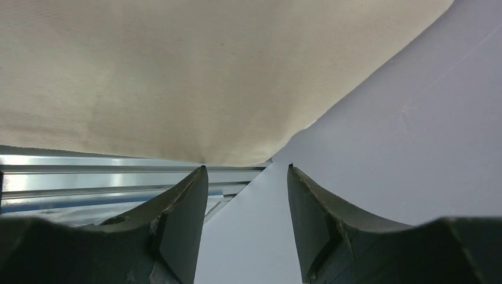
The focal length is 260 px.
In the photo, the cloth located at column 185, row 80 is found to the left of the gripper.
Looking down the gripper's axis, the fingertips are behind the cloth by 0.029 m.
